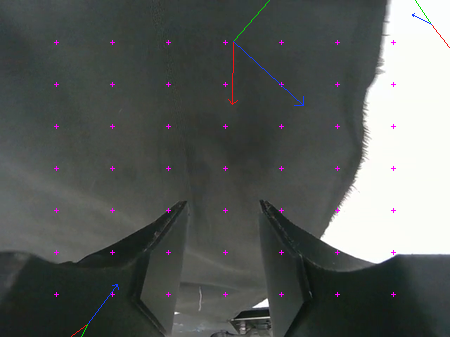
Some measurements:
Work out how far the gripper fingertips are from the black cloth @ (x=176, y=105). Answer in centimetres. 6.1
